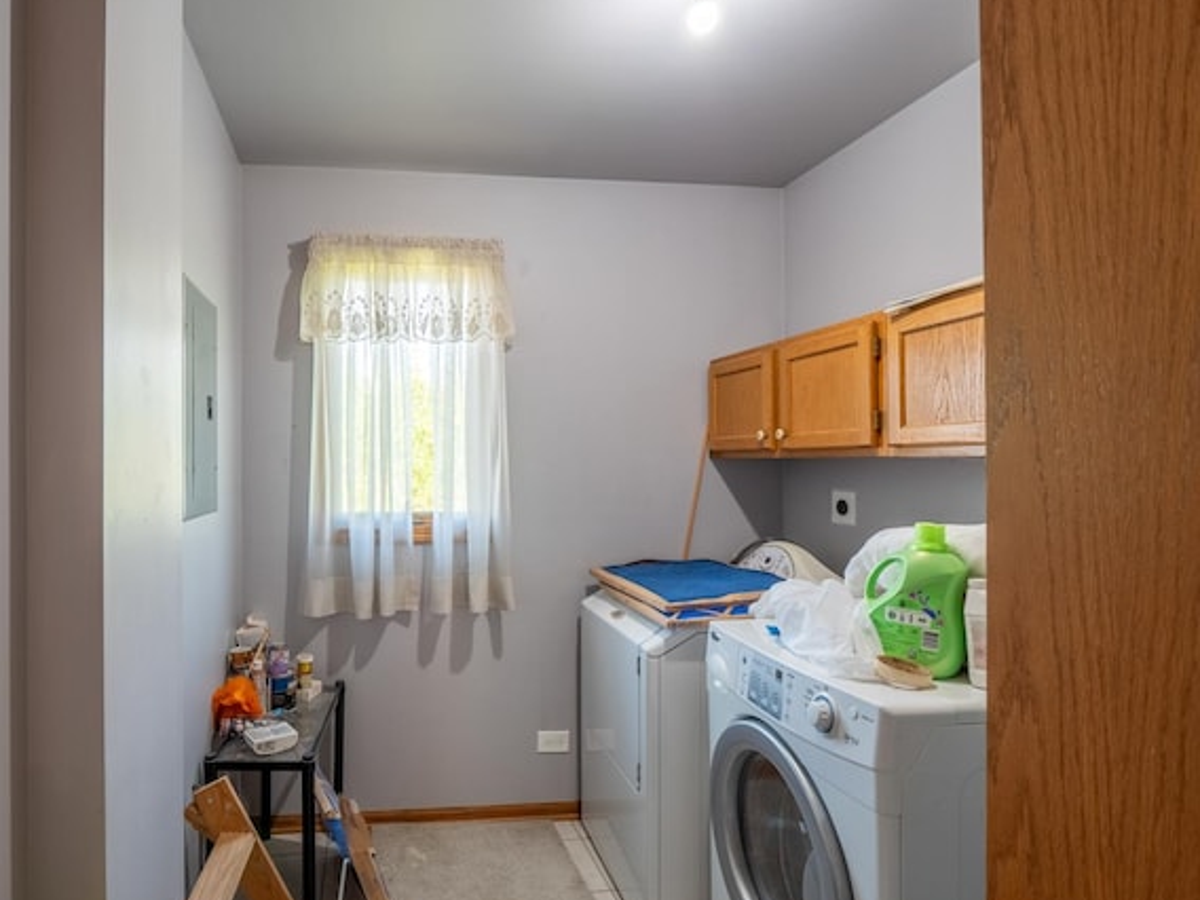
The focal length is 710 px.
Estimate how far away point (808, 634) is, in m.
1.708
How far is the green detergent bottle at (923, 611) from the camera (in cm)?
150.7
